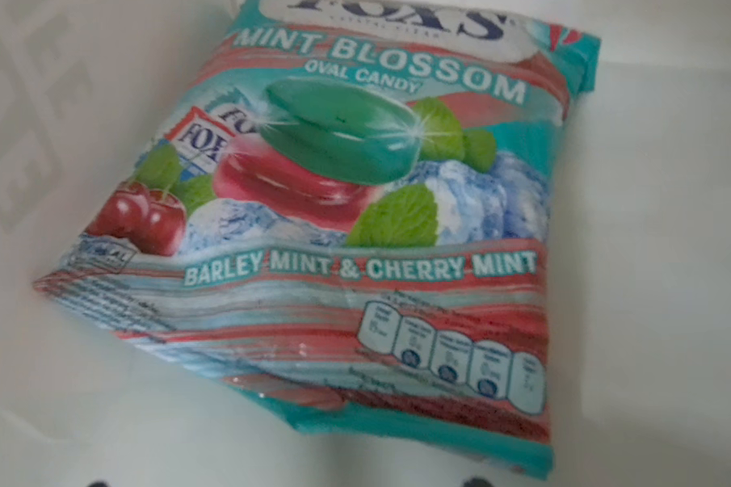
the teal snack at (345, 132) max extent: 5.5 cm
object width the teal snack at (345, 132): 3.5 cm
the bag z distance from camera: 17.7 cm
